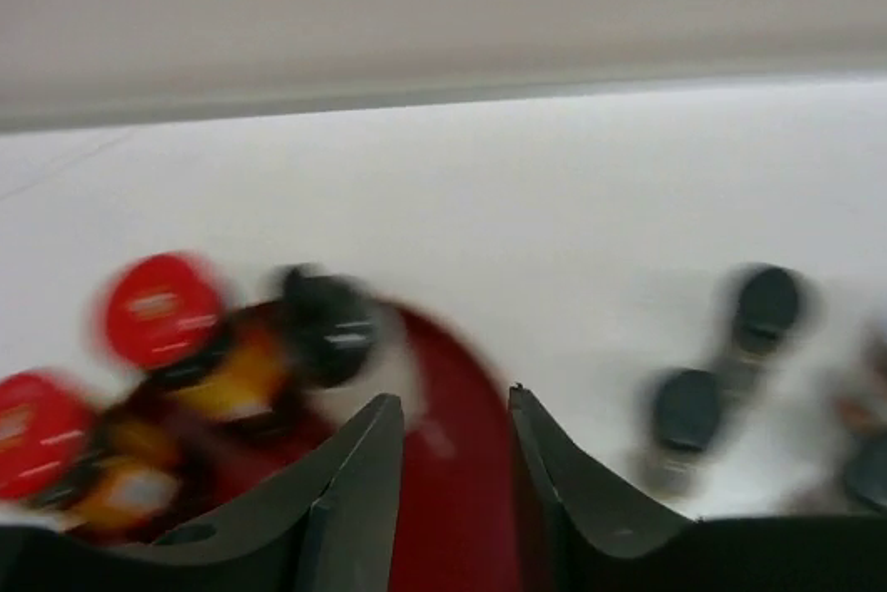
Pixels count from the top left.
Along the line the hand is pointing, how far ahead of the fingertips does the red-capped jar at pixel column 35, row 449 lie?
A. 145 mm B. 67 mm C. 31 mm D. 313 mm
B.
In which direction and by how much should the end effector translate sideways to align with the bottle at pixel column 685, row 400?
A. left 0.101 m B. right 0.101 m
B.
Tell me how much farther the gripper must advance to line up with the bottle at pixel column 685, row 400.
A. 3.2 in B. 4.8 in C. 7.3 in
A.
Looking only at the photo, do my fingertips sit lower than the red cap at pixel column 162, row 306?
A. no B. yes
B.
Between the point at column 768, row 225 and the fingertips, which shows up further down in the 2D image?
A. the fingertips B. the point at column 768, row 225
A.
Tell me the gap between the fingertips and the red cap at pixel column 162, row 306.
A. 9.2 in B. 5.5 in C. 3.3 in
A.
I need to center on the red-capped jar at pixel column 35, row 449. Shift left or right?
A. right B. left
B.
